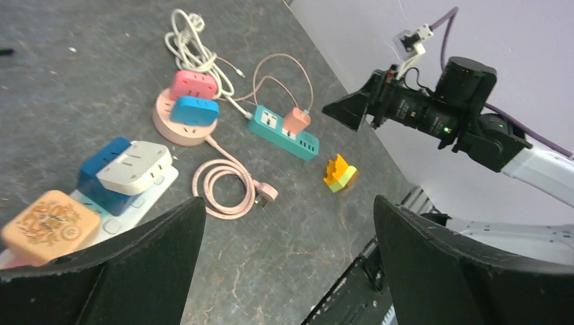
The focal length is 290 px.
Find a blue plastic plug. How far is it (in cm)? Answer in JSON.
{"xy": [194, 111], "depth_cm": 43.7}
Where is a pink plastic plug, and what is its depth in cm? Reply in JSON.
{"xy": [194, 84], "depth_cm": 45.3}
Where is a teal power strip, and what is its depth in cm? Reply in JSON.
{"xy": [266, 123], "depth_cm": 57.3}
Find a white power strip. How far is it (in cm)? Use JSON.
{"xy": [116, 225], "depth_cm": 35.0}
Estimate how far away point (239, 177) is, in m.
0.51
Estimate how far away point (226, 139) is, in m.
0.54
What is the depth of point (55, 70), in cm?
41.7
